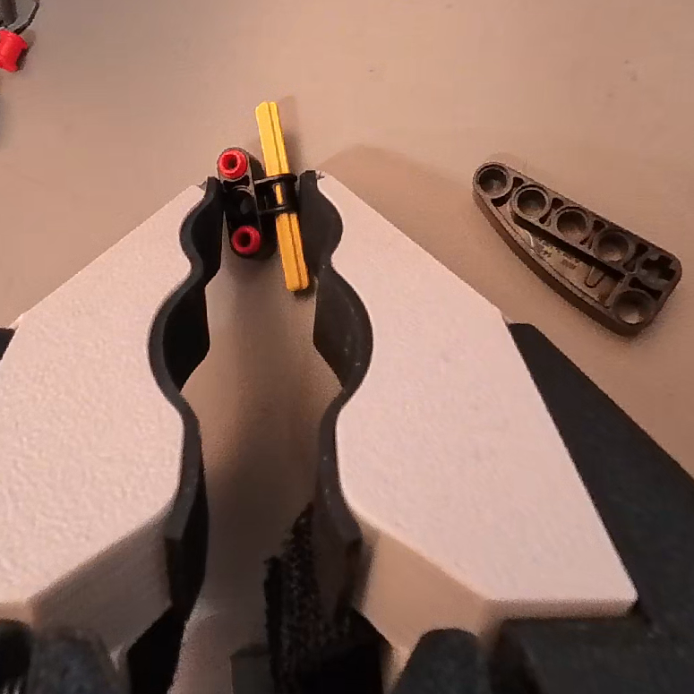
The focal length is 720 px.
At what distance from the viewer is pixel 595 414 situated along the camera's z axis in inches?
3.41

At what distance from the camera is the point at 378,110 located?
0.15 m

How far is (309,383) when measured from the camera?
5.77 inches

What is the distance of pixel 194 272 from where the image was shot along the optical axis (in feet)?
0.34

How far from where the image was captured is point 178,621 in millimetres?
145

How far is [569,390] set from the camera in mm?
89

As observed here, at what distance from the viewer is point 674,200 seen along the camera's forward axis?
0.457ft

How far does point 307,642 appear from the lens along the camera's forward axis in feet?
0.46
